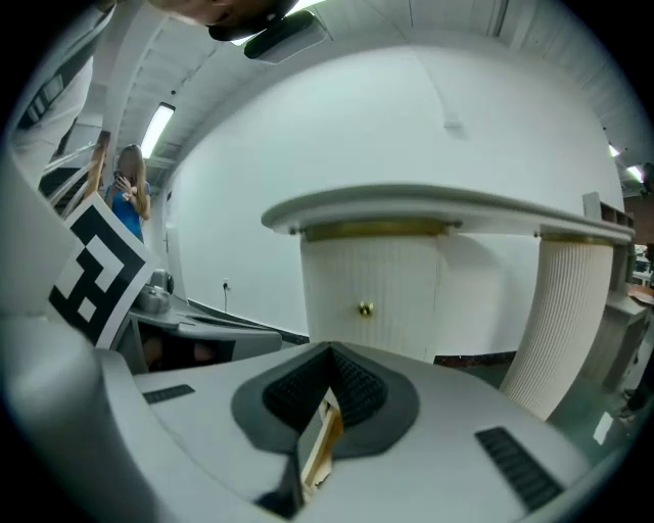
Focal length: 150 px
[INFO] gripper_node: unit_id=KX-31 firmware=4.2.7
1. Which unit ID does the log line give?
KX-31
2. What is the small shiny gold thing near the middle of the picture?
A round knob.
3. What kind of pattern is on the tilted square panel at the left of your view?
It has a blocky black-and-white pattern, like a printed visual marker.
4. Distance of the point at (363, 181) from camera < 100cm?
yes
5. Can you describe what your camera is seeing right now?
The wide, rounded view shows an indoor room with white walls and bright ceiling lights. A pale piece of furniture with ribbed surfaces, gold trim and a rounded top stands against the wall, and parts of a gripper fill the bottom of the view. On the left, a person with long hair and a blue top stands behind a black-and-white patterned panel.
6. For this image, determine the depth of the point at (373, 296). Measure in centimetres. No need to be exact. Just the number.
24
